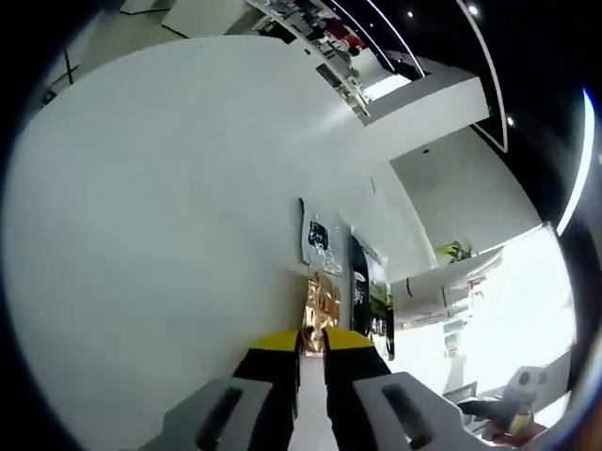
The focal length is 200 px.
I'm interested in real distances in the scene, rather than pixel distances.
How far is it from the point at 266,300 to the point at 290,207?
0.078 m

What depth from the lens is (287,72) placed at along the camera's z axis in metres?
0.300

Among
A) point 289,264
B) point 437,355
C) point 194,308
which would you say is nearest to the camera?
point 194,308

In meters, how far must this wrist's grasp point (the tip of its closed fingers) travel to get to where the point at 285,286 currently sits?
0.023

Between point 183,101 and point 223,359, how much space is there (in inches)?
6.78

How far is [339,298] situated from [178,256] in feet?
0.419

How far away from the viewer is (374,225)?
12.54 inches

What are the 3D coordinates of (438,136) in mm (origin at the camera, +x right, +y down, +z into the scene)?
(1813, -1411, 2087)

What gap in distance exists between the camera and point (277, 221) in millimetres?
142

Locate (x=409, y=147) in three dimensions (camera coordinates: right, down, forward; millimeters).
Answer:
(1415, -1262, 2349)

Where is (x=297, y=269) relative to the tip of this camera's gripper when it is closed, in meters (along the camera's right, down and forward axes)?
(-0.006, -0.027, 0.017)

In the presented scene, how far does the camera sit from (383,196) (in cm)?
45.7

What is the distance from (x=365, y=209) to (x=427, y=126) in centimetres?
267.5

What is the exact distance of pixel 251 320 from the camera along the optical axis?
0.323 feet

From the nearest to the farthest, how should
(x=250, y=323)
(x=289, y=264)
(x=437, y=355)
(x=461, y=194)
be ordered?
(x=250, y=323)
(x=289, y=264)
(x=437, y=355)
(x=461, y=194)

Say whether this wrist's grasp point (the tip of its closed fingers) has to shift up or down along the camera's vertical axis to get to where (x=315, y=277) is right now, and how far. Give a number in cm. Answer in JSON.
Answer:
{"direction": "up", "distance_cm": 2.1}

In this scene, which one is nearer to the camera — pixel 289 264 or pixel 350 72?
pixel 289 264

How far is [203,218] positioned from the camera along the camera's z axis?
96 millimetres

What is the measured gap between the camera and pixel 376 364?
70 millimetres

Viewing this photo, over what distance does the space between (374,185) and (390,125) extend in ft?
7.623

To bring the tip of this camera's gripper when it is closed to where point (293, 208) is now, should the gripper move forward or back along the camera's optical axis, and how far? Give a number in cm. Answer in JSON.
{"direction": "forward", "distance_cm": 3.9}

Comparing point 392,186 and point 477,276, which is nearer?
point 477,276

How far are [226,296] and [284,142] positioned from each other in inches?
6.34

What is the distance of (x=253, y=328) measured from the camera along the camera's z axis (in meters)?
0.097

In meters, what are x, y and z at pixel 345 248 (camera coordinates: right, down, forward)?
(0.038, 0.012, 0.209)

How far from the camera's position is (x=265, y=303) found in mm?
110

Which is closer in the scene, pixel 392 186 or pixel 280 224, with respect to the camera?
pixel 280 224
